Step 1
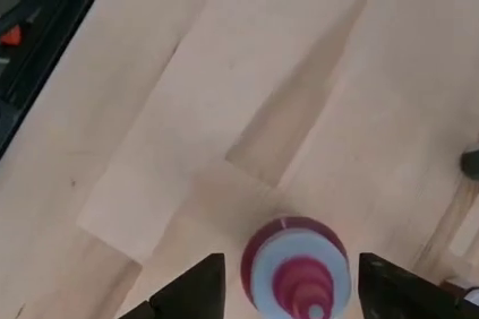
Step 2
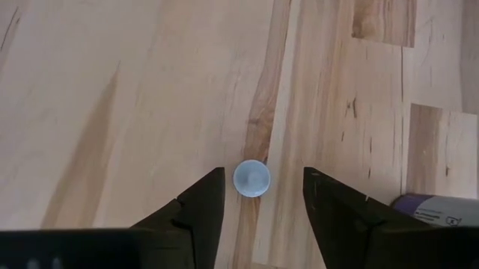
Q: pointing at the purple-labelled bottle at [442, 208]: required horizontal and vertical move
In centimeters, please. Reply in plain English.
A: Go 8.3 centimetres to the right and 1.7 centimetres down.
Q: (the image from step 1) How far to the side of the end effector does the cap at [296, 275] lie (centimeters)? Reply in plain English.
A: I'd say 0.2 centimetres to the left.
